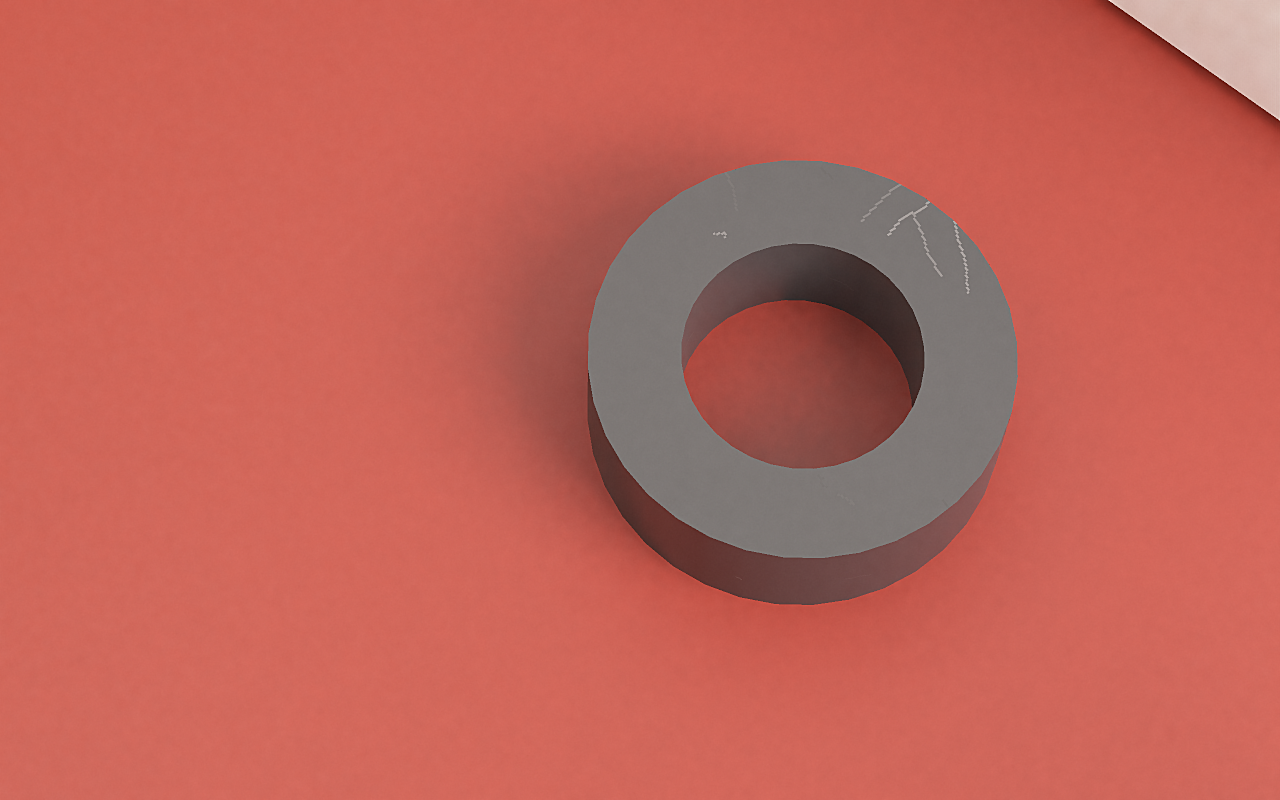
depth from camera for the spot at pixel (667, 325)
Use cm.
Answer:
47.0 centimetres, roughly.
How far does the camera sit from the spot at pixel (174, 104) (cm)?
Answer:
It's 50.2 centimetres away.
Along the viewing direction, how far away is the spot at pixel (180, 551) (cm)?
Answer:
Its depth is about 47.7 centimetres.
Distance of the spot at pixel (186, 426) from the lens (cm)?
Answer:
About 48.4 centimetres from the camera.
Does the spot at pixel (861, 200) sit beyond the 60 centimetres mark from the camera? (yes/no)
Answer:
no
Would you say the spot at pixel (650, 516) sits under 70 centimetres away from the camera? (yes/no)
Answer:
yes
